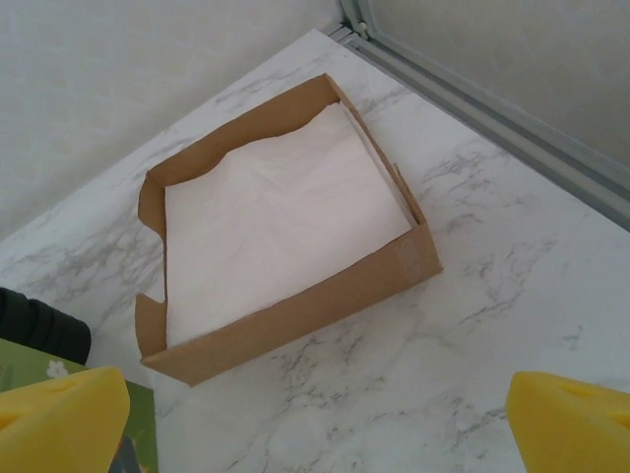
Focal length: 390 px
[request] Say the depth of the shallow brown cardboard box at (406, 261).
[reply] 241 millimetres, roughly.
[request] How far to the left or right of where the gripper is pointing is the shallow brown cardboard box?
[reply] 54 millimetres right to line up with the shallow brown cardboard box.
